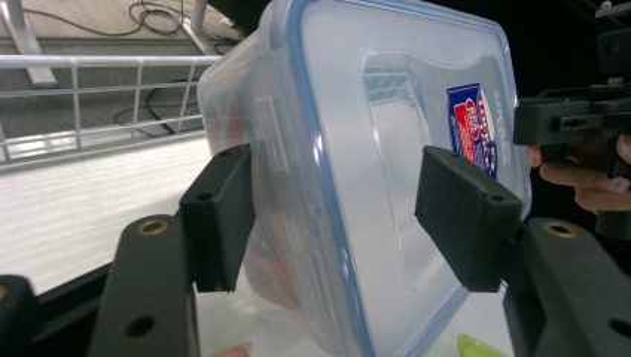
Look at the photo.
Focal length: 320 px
Along the camera's viewing axis, the container @ x=372, y=89 is 4.6 inches out.
Taking depth into account, the container @ x=372, y=89 and the surface at x=231, y=134 are 2.2 inches apart.
Out of the surface at x=463, y=241 and the surface at x=343, y=131, closest to the camera is the surface at x=463, y=241.
The surface at x=433, y=109 sits 6.4 inches from the camera.
The vector from the surface at x=433, y=109 to the surface at x=418, y=113 has a length of 0.7 inches.
Of the surface at x=418, y=113 and the surface at x=231, y=134, the one in front from the camera's view is the surface at x=231, y=134.
In this image, the depth of the surface at x=192, y=45 is roughly 66.8 inches.
